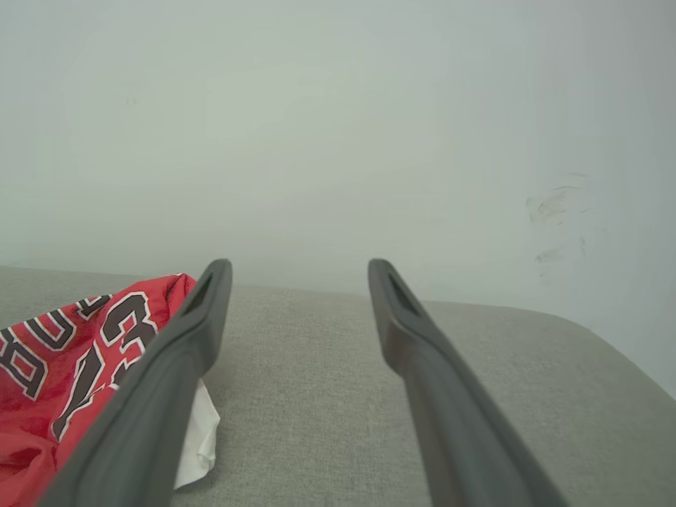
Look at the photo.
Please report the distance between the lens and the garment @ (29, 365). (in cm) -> 22.9 centimeters.
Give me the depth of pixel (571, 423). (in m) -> 0.309 meters.
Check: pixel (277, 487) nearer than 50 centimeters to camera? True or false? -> True.
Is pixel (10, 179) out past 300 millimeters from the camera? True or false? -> True.
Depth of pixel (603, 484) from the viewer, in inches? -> 10.2 inches.
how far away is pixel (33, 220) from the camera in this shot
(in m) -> 0.638 meters.
